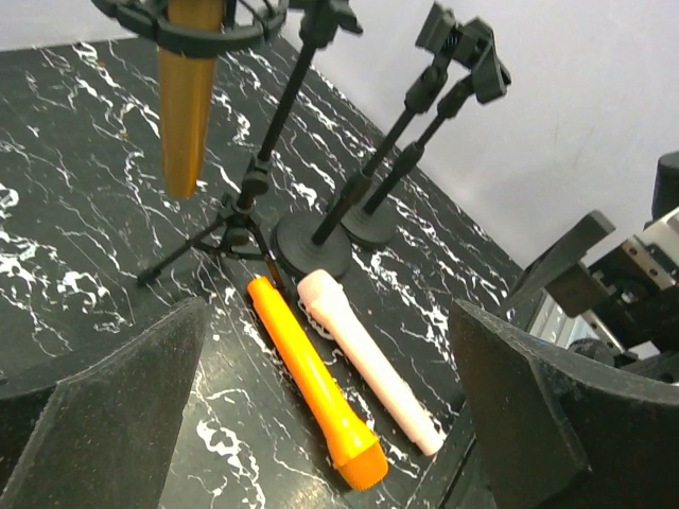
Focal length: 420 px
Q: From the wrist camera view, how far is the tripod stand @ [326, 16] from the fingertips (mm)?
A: 186mm.
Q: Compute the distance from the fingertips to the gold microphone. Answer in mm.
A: 181mm.
